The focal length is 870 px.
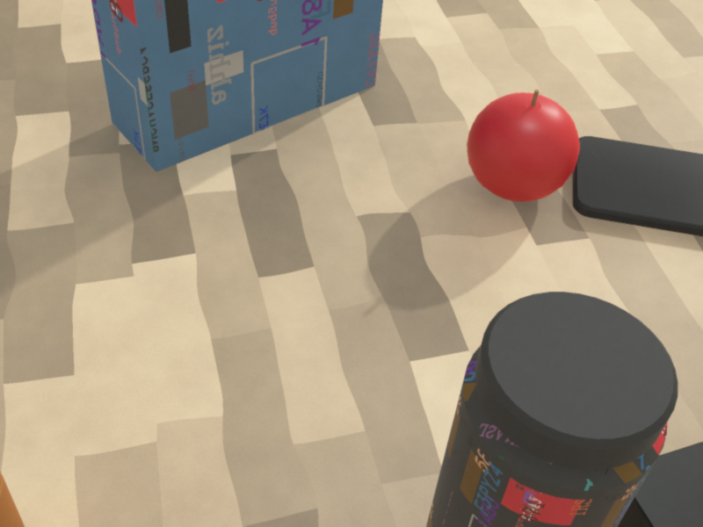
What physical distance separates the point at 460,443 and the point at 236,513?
0.14 m

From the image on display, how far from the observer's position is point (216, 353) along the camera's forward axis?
440 mm

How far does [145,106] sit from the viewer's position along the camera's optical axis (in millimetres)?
501

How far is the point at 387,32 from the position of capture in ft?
2.18

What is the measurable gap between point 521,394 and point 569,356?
0.073 feet

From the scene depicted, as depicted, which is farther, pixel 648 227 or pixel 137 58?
pixel 648 227

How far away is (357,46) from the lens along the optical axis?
57.6 centimetres

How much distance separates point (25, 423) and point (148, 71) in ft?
0.66

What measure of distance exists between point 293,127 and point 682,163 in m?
0.25

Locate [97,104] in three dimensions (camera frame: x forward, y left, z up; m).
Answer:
(0.579, 0.169, 0.106)

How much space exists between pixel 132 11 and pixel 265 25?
0.285 feet

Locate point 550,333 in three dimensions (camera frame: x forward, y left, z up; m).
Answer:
(0.266, -0.061, -0.021)

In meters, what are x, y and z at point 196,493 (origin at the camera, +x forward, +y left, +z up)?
(0.385, 0.069, -0.102)

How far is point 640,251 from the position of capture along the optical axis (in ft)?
1.68

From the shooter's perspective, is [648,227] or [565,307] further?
[648,227]

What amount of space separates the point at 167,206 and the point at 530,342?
0.30m

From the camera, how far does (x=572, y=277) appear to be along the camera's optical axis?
0.49m

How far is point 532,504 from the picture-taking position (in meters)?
0.26

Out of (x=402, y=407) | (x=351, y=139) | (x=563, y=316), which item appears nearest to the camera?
(x=563, y=316)

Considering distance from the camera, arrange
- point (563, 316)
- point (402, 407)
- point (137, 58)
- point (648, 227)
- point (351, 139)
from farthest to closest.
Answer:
1. point (351, 139)
2. point (648, 227)
3. point (137, 58)
4. point (402, 407)
5. point (563, 316)

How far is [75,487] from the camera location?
1.258 feet

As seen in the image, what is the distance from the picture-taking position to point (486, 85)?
2.038 feet
